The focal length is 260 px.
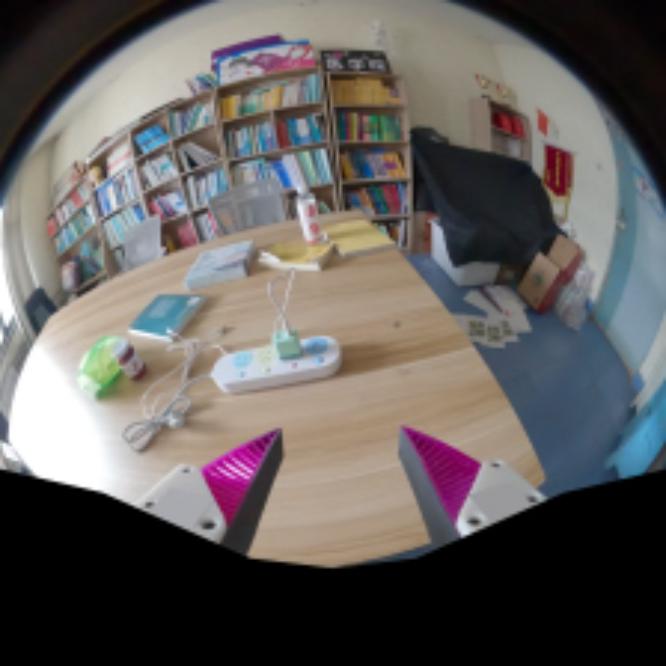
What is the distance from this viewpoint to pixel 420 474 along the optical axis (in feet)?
0.34

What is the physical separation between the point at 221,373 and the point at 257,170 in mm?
1819

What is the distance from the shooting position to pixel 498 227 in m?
1.52

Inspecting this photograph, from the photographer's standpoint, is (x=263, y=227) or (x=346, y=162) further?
(x=346, y=162)

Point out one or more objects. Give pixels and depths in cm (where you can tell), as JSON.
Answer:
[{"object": "yellow book", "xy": [352, 236], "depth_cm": 82.8}, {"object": "white charger", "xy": [286, 340], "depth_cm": 40.3}, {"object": "dark chair", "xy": [477, 203], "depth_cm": 157.1}, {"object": "round wooden table", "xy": [358, 402], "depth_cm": 39.0}, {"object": "white cable", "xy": [159, 414]}, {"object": "teal book", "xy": [173, 313], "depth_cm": 60.5}]

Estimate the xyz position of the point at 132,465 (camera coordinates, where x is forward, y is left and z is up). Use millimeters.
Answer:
(307, 365, -240)

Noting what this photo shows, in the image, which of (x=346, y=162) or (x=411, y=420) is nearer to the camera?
(x=411, y=420)

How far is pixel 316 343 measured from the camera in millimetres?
452

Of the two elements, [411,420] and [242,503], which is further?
[411,420]

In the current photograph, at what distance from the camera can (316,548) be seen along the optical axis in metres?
0.23

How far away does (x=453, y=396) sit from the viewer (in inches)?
14.62

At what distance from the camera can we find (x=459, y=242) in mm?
1604

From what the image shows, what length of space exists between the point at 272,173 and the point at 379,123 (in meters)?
0.96

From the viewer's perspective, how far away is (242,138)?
143.1 centimetres

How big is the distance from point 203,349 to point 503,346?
5.138 ft

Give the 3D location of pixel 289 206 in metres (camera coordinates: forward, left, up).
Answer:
(1.911, 0.354, 1.019)

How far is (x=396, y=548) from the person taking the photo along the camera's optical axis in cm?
21.7

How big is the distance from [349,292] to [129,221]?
2.25 meters
